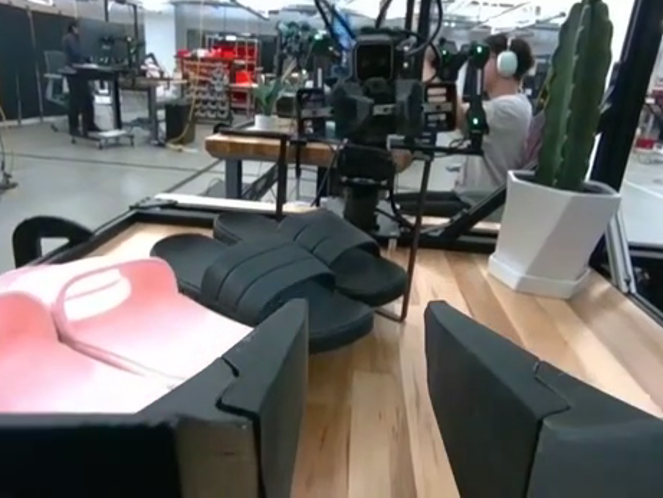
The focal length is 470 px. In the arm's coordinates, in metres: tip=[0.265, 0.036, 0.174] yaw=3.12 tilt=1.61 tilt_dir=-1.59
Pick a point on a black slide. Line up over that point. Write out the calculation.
Black slide: pixel (371, 279)
Spot straight below the gripper: below the image
Error right in the image ≈ 0.034 m
Error up in the image ≈ 0.310 m
Image right, in the arm's axes = (cos(yaw), sin(yaw)) = (cos(3.12), sin(3.12)) = (-1.000, 0.022)
Image up, in the arm's axes = (-sin(yaw), cos(yaw)) = (-0.022, -1.000)
Move = error right × image right + error up × image up = 0.034 × (-1.000, 0.022) + 0.310 × (-0.022, -1.000) = (-0.041, -0.309) m
New position = tip + move = (0.265, 0.036) + (-0.041, -0.309) = (0.224, -0.273) m
Length of the move = √((-0.041)² + (-0.309)²) = 0.312 m
Lined up already (within 0.02 m)? 0.312 ≥ 0.02, so no
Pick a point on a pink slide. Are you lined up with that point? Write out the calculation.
Pink slide: pixel (124, 317)
Spot straight below the gripper: below the image
Error right in the image ≈ -0.151 m
Error up in the image ≈ 0.201 m
Image right, in the arm's axes = (cos(yaw), sin(yaw)) = (cos(3.12), sin(3.12)) = (-1.000, 0.022)
Image up, in the arm's axes = (-sin(yaw), cos(yaw)) = (-0.022, -1.000)
Move = error right × image right + error up × image up = -0.151 × (-1.000, 0.022) + 0.201 × (-0.022, -1.000) = (0.147, -0.204) m
New position = tip + move = (0.265, 0.036) + (0.147, -0.204) = (0.412, -0.168) m
Length of the move = √(0.147² + (-0.204)²) = 0.251 m
Lined up (within 0.02 m)? 0.251 ≥ 0.02, so no
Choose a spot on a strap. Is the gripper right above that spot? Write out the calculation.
Strap: pixel (256, 277)
Spot straight below the gripper: below the image
Error right in the image ≈ -0.064 m
Error up in the image ≈ 0.246 m
Image right, in the arm's axes = (cos(yaw), sin(yaw)) = (cos(3.12), sin(3.12)) = (-1.000, 0.022)
Image up, in the arm's axes = (-sin(yaw), cos(yaw)) = (-0.022, -1.000)
Move = error right × image right + error up × image up = -0.064 × (-1.000, 0.022) + 0.246 × (-0.022, -1.000) = (0.059, -0.247) m
New position = tip + move = (0.265, 0.036) + (0.059, -0.247) = (0.324, -0.211) m
Length of the move = √(0.059² + (-0.247)²) = 0.254 m
Lined up (within 0.02 m)? 0.254 ≥ 0.02, so no
